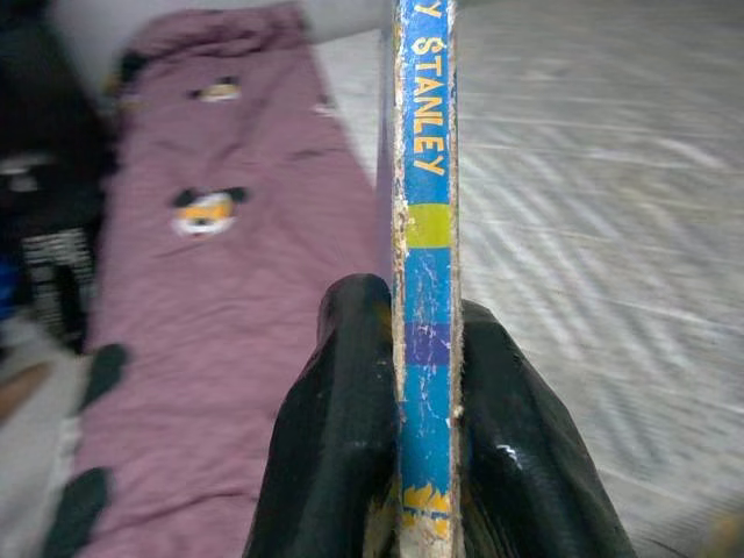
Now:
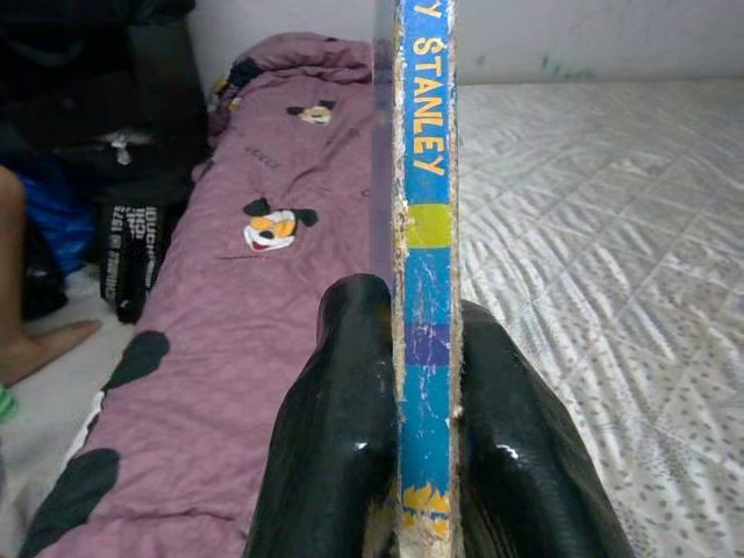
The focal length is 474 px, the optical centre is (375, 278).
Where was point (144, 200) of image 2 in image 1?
[57, 224]
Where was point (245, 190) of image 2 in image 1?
[166, 184]
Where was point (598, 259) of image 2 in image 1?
[528, 166]
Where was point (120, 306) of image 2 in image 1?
[65, 339]
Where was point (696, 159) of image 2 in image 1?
[595, 54]
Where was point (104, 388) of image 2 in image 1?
[77, 413]
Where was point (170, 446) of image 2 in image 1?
[160, 446]
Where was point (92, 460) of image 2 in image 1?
[85, 482]
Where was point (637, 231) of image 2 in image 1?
[557, 132]
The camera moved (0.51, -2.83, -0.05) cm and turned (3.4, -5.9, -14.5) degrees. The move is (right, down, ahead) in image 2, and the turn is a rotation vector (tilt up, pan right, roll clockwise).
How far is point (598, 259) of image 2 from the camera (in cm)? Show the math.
In image 1: (528, 166)
Lens distortion: small
With the camera's turn undone = (528, 166) rotated by (-3.4, 5.9, 14.5) degrees = (602, 240)
Parallax in y = 240 - 259 = -19 px
Pixels from centre = 240 - 278 = -38 px
Depth = (focal length * move down - pixels from centre * move ahead) / parallax = (474 * (-2.83) - (-38) * (-0.05)) / (-19) = (-1341.42 - 1.9) / (-19) = -1343.32 / (-19) = 70.7 cm
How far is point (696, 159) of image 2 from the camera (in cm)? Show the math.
In image 1: (595, 54)
Lens distortion: small
With the camera's turn undone = (595, 54) rotated by (-3.4, 5.9, 14.5) degrees = (700, 145)
Parallax in y = 145 - 159 = -14 px
Pixels from centre = 145 - 278 = -133 px
Depth = (focal length * move down - pixels from centre * move ahead) / parallax = (474 * (-2.83) - (-133) * (-0.05)) / (-14) = (-1341.42 - 6.65) / (-14) = -1348.07 / (-14) = 96.3 cm
